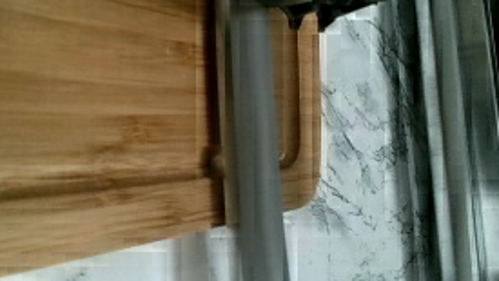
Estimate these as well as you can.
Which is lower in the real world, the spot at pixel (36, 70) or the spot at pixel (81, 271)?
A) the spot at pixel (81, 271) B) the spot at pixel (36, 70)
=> A) the spot at pixel (81, 271)
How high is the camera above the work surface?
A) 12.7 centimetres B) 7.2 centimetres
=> A) 12.7 centimetres
